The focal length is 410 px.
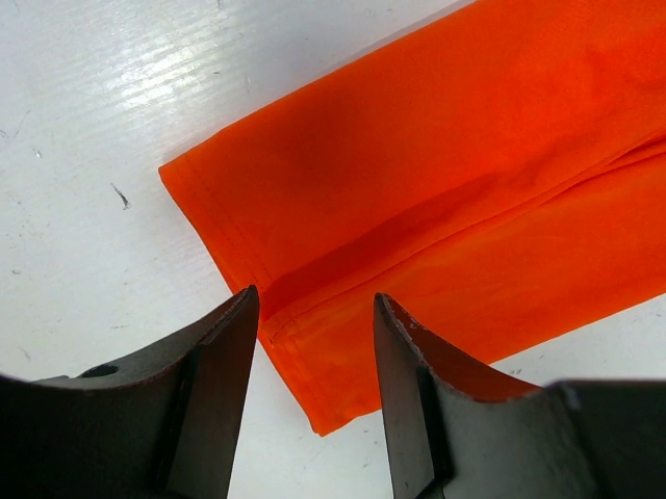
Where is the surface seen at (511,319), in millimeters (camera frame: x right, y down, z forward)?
(120, 45, 270)

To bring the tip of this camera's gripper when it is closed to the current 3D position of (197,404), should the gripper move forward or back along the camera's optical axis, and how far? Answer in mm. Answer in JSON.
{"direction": "back", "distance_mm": 64}

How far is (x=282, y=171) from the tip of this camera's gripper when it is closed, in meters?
0.081

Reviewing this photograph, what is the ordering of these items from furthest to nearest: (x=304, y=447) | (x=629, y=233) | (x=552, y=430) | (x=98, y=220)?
(x=304, y=447) > (x=629, y=233) > (x=98, y=220) > (x=552, y=430)

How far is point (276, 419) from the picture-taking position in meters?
0.279

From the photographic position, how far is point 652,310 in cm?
29.6

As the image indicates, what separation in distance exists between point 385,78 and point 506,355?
0.199m

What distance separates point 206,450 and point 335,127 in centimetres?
15.4

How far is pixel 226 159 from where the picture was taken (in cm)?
19.6

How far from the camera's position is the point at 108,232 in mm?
208

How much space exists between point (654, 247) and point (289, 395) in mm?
260

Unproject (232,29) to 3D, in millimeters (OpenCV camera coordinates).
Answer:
(-44, -99, 180)

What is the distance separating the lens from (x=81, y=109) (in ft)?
0.601

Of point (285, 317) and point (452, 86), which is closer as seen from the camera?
point (452, 86)

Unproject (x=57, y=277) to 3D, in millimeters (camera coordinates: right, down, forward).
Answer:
(-145, 13, 213)

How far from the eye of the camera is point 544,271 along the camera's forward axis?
0.852 feet

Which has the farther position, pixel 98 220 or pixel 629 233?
pixel 629 233

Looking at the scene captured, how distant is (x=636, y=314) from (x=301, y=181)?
268mm

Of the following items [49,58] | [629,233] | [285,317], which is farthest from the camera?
[629,233]

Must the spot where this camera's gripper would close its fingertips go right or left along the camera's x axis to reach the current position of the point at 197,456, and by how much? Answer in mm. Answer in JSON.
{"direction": "left", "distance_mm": 23}

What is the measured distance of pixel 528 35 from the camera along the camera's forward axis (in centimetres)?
19.5

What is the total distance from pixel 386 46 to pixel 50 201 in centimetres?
17.9

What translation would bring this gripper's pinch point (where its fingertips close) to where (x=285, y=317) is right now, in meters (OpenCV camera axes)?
(-0.020, 0.020, 0.085)

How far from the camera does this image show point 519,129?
21.4 cm

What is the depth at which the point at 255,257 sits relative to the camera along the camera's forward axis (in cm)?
21.8

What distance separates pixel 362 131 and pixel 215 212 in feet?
0.273

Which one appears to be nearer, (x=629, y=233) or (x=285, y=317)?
(x=285, y=317)
